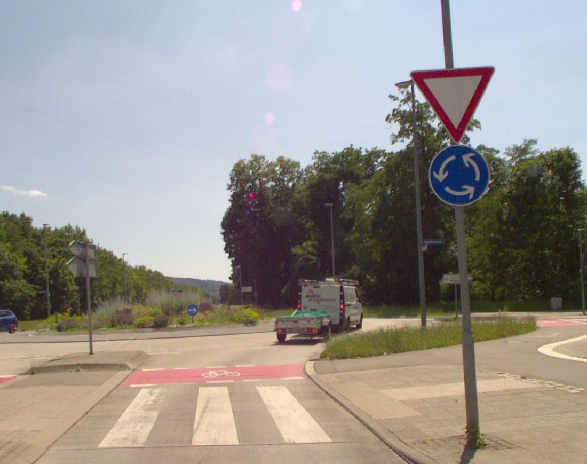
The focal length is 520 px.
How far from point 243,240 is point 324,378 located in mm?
61139

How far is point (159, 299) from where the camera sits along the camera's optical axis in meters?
27.5

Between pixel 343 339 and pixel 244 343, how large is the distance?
5.03 meters

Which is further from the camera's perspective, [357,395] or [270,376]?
[270,376]

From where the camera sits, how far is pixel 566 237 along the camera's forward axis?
43441 millimetres

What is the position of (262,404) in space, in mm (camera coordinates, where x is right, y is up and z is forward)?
(-466, -2459, 7200)

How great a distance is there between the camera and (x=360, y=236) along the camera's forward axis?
5694cm

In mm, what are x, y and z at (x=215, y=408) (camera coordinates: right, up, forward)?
(-1109, -2431, 6901)

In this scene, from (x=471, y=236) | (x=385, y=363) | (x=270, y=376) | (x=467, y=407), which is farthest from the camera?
(x=471, y=236)

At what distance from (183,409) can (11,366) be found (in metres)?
8.37

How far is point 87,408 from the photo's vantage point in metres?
6.83

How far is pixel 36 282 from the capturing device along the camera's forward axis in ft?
215

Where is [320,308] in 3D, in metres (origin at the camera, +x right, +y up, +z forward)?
(0.95, -2.93, 19.88)

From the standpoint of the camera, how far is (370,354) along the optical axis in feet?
42.4

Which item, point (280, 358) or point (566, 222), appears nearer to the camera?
point (280, 358)

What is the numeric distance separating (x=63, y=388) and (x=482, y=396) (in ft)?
21.8

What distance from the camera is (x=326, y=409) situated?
6.85 m

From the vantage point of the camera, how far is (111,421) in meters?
6.09

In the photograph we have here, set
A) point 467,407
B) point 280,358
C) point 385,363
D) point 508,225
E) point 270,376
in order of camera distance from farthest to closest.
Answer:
point 508,225 > point 280,358 > point 385,363 > point 270,376 > point 467,407

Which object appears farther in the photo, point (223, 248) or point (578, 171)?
point (223, 248)

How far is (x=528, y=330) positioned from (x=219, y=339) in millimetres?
10740

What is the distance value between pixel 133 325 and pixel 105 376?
13898mm

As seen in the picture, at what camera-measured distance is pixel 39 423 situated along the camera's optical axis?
5.88 m
